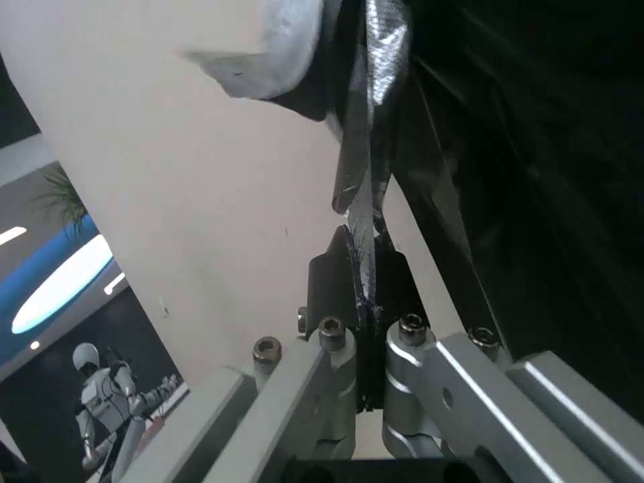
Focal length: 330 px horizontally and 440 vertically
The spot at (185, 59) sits 51.4 centimetres from the camera.
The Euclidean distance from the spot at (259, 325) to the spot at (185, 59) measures 40.7 centimetres.
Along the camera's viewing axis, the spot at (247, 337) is 77.6 centimetres out.
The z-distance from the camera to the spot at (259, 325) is 69.6 centimetres.
